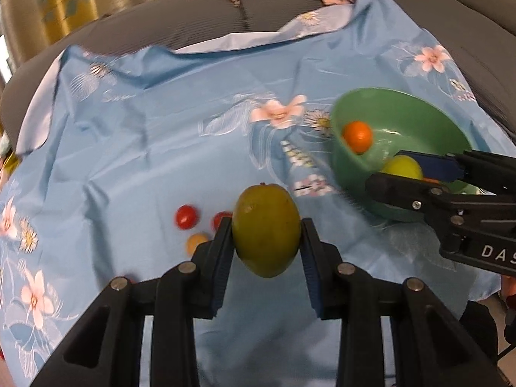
is the yellow-green fruit at pixel (265, 223) thinner than 6.2 centimetres across
Answer:
yes
